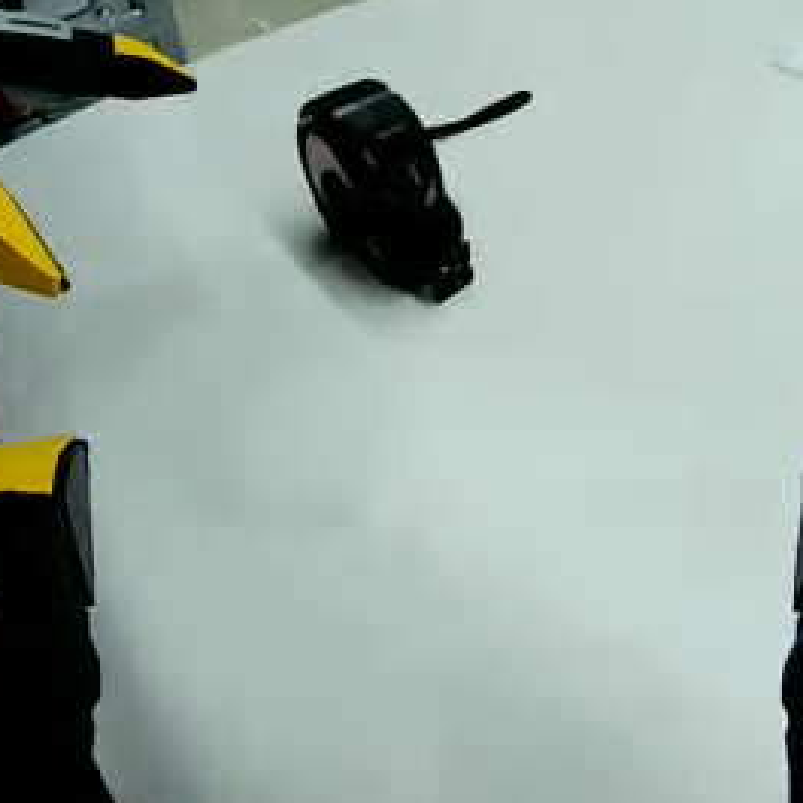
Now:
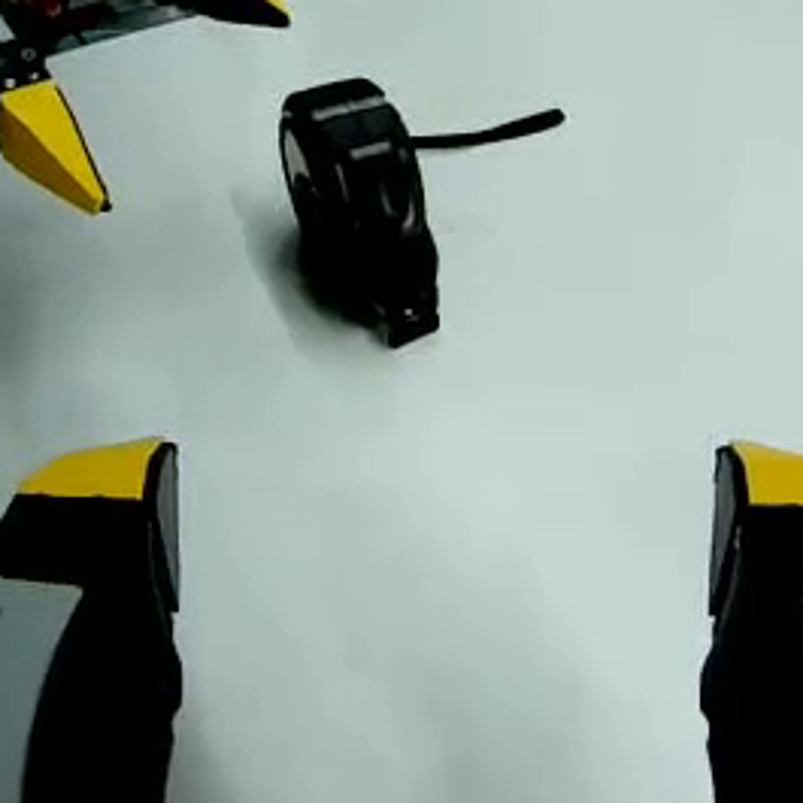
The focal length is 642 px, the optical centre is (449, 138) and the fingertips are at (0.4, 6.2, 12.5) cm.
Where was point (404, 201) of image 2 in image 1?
[426, 173]
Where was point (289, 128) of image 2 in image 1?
[311, 132]
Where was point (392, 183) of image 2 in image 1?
[416, 156]
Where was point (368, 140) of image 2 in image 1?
[388, 124]
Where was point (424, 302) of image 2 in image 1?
[457, 259]
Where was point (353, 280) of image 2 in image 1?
[391, 250]
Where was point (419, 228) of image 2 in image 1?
[440, 198]
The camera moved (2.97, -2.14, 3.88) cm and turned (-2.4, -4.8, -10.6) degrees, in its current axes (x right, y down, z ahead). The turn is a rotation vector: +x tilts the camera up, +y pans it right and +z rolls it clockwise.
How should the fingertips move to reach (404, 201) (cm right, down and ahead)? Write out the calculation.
Same point in image 1: (426, 173)
Lens distortion: small
Without the rotation = (426, 173) rotated by (2.4, 4.8, 10.6) degrees = (476, 146)
Parallax in x = 476 - 404 = 72 px
Pixels from centre = 476 - 449 = 27 px
Depth = (focal length * move right - pixels from centre * move ahead) / parallax = (642 * 2.97 - 27 * 3.88) / 72 = (1906.74 - 104.76) / 72 = 1801.98 / 72 = 25.0 cm
Right of the camera = (x - centre x) * depth / focal length = (404 - 449) * 25.0 / 642 = -1.8 cm
Down from the camera = (y - centre y) * depth / focal length = (201 - 138) * 25.0 / 642 = 2.5 cm
From the fingertips = (right, down, depth) - fingertips = (-1.8, 2.5, 25.0) - (0.4, 6.2, 12.5) = (-2.2, -3.7, 12.5) cm
Between the fingers? no
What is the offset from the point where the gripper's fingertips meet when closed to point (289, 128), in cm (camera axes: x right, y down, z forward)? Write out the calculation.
Same point in image 1: (311, 132)
Lens distortion: small
Without the rotation = (311, 132) rotated by (2.4, 4.8, 10.6) degrees = (372, 85)
Parallax in x = 372 - 289 = 83 px
Pixels from centre = 372 - 449 = -77 px
Depth = (focal length * move right - pixels from centre * move ahead) / parallax = (642 * 2.97 - (-77) * 3.88) / 83 = (1906.74 - (-298.76)) / 83 = 2205.5 / 83 = 26.6 cm
Right of the camera ~ -6.8 cm
Down from the camera ~ -0.4 cm
From the fingertips = (right, down, depth) - fingertips = (-6.8, -0.4, 26.6) - (0.4, 6.2, 12.5) = (-7.2, -6.6, 14.1) cm
Between the fingers? no
